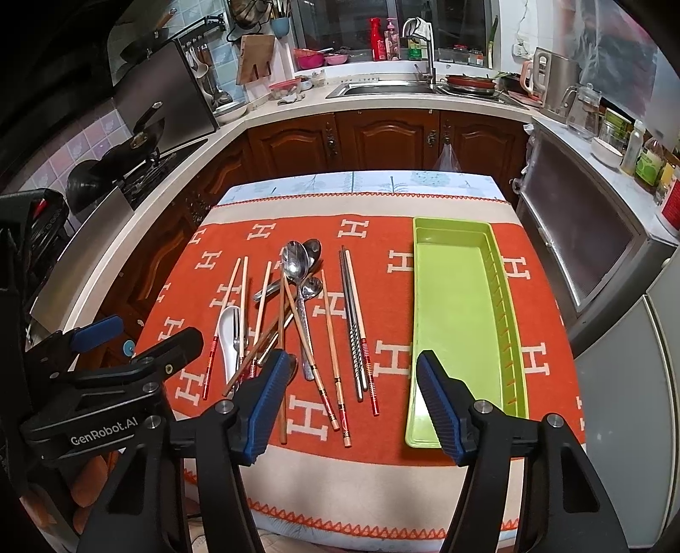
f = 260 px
Point <340, 308> lies at roughly 13 inches from the camera.
Point <371, 434> and point <518, 275> are 12 inches apart.
Measured point to point, point <211, 128> and point <340, 308> are 36 inches apart.
Between point <241, 246> and point <515, 251>, the distance is 19 inches.
